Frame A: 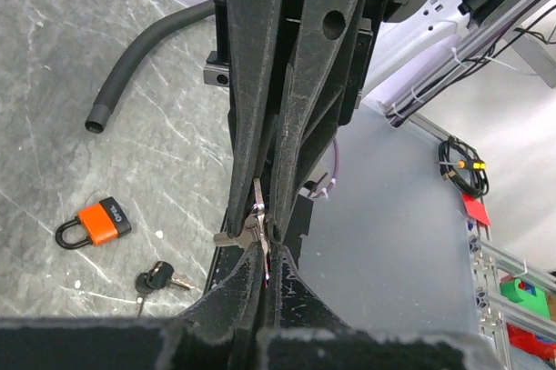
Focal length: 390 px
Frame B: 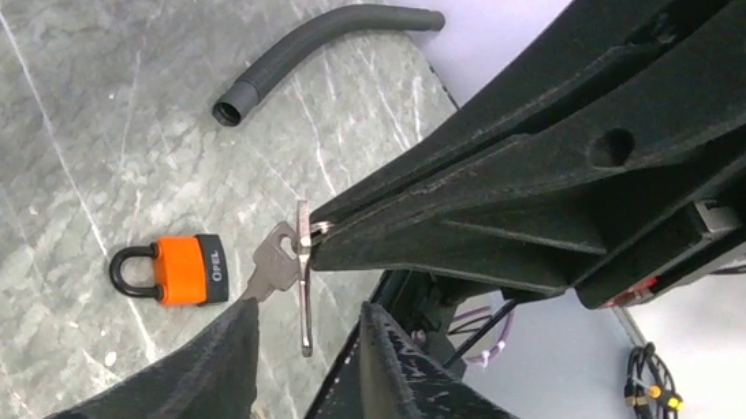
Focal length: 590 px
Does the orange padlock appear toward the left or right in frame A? Left.
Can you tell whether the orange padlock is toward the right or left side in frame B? Left.
